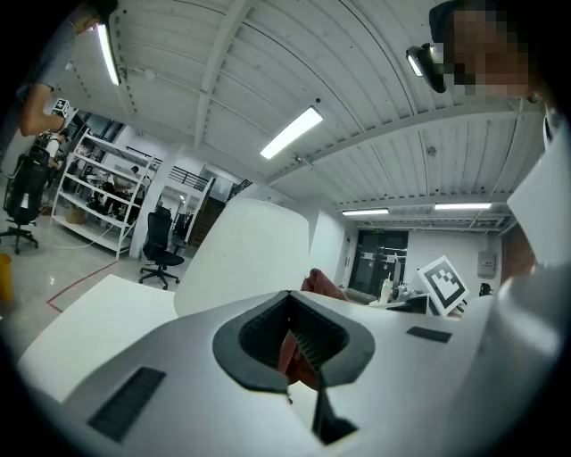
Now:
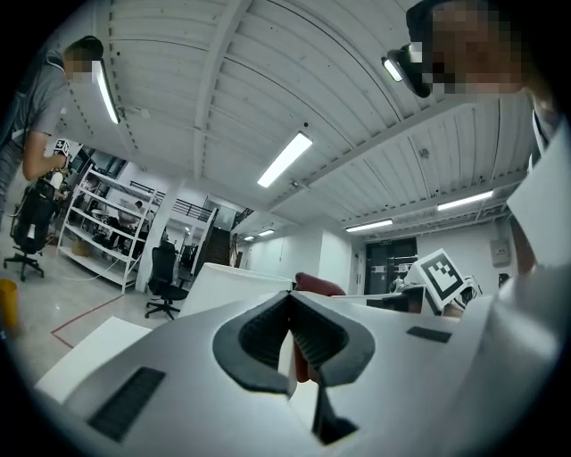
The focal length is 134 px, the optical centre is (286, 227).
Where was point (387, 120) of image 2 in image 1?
[401, 111]
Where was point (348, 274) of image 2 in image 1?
[338, 256]
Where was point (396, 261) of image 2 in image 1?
[385, 251]
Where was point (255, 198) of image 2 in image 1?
[255, 169]
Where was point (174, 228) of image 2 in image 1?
[169, 196]
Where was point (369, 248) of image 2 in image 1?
[361, 234]
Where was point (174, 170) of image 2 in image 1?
[174, 135]
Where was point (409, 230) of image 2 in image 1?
[403, 224]
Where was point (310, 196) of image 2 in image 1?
[311, 174]
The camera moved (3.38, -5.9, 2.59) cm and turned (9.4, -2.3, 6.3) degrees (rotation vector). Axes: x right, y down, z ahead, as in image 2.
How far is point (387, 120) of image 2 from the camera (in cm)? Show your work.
Same point in image 1: (401, 111)
Lens distortion: too large to triangulate
Depth ≈ 113.0 cm
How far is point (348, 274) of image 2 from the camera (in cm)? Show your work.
Same point in image 1: (338, 256)
Lens distortion: small
Without the rotation = (338, 256) rotated by (-9.4, 2.3, -6.3) degrees = (351, 274)
Parallax in x = 351 − 348 = 3 px, too small to triangulate
Depth ≈ 366.6 cm
